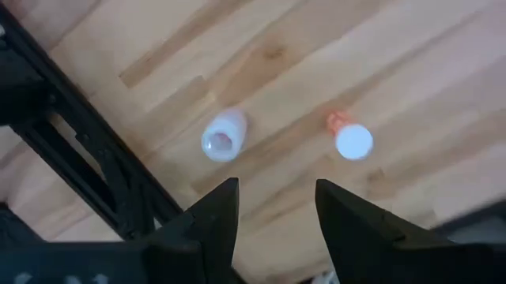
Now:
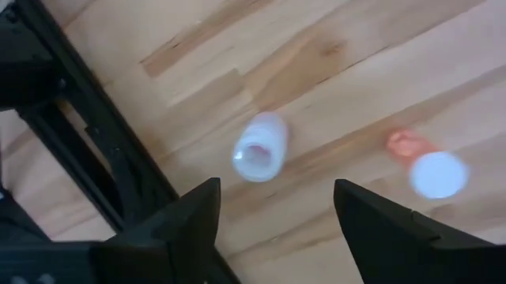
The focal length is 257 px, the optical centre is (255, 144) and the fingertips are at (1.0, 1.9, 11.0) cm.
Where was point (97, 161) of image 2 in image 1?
[87, 164]
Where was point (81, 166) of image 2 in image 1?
[74, 170]
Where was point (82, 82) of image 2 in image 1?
[70, 96]
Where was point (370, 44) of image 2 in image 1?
[309, 44]
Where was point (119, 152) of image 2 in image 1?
[108, 153]
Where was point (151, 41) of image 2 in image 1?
[126, 58]
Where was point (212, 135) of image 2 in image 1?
[186, 132]
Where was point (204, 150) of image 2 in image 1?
[180, 146]
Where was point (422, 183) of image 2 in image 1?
[343, 149]
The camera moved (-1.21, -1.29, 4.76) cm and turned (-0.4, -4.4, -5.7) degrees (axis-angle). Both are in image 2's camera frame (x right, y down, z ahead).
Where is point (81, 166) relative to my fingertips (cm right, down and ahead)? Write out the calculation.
Same point in image 1: (74, 170)
Lens distortion: small, but the parallax is too slight for a reliable depth
Estimated depth ≈ 23.1 cm
Right of the camera ≈ -15.8 cm
Down from the camera ≈ 2.1 cm
From the fingertips = (right, down, depth) - fingertips = (-15.8, 2.1, 23.1) - (1.0, 1.9, 11.0) = (-16.8, 0.2, 12.1) cm
If I closed now, would that point be between the fingertips? no
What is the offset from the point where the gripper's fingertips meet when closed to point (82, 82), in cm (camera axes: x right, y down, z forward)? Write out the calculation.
Same point in image 1: (70, 96)
Lens distortion: small, but the parallax is too slight for a reliable depth
Estimated depth ≈ 20.4 cm
Right of the camera ≈ -13.9 cm
Down from the camera ≈ -5.0 cm
From the fingertips = (right, down, depth) - fingertips = (-13.9, -5.0, 20.4) - (1.0, 1.9, 11.0) = (-14.9, -6.9, 9.4) cm
If I closed now, would that point be between the fingertips? no
